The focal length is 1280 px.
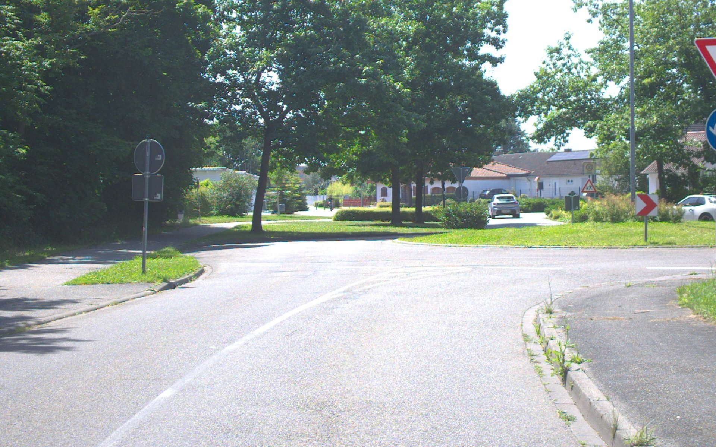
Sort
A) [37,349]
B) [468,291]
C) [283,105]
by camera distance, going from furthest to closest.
1. [283,105]
2. [468,291]
3. [37,349]

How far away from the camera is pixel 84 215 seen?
119 ft

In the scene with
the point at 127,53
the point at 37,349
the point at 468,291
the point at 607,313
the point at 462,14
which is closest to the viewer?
the point at 37,349

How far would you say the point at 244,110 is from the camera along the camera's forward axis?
4187 cm

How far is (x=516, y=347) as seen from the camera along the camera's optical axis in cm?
1285

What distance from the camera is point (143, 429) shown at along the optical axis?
8.36 m

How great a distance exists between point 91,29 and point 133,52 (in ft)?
13.9

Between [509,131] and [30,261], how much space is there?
34195 millimetres

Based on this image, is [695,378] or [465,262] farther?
[465,262]

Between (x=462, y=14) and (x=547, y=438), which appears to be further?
(x=462, y=14)

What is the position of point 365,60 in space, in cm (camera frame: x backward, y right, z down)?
(-4246, 33, -525)

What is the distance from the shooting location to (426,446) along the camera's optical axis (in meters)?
7.88

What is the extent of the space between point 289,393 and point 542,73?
4858 centimetres

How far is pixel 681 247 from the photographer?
95.2 ft

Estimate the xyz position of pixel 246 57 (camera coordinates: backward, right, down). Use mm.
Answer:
(-42316, -3617, -5303)

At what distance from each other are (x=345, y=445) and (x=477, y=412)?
1609mm

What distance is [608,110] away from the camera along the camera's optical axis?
191ft

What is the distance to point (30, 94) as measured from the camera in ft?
97.8

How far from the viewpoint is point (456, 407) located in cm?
928

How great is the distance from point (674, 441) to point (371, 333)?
671cm

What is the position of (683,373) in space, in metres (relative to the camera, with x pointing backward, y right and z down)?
(-10.11, 2.59, 1.21)

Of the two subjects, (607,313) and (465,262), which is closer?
(607,313)

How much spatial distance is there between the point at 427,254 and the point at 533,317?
47.5ft
